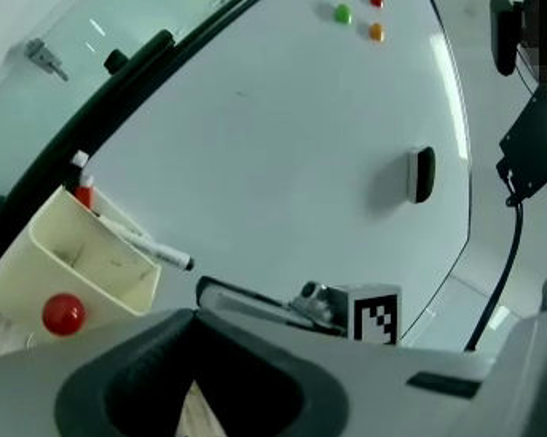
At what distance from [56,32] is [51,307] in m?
0.93

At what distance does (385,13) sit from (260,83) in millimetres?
290

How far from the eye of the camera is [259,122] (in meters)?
0.27

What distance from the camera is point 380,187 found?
0.45m

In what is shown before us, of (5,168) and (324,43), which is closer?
(324,43)

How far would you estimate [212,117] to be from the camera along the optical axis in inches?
9.46

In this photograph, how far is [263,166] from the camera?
0.30m

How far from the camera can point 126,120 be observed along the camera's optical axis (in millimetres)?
192

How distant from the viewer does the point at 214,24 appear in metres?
0.20

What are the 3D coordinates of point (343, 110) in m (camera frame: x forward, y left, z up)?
(0.340, -0.107, 0.150)

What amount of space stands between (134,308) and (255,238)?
186 mm

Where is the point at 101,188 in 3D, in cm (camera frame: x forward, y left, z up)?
(20.1, 17.3, 2.8)

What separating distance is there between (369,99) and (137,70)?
0.34 m

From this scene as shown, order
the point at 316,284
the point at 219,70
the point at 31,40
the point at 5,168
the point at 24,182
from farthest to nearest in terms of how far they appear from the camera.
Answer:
the point at 5,168, the point at 31,40, the point at 316,284, the point at 219,70, the point at 24,182

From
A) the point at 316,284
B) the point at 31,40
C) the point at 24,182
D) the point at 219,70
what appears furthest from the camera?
the point at 31,40

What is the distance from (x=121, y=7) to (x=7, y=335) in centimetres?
153.9

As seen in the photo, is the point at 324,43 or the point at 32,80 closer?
the point at 324,43

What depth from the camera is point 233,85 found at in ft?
0.79

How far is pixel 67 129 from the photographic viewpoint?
6.03 inches

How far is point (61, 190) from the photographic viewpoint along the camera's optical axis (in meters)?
0.14

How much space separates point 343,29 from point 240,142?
0.760 ft

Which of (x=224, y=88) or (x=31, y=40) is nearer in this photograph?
(x=224, y=88)

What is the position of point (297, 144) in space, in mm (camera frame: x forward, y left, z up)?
(314, -34, 95)
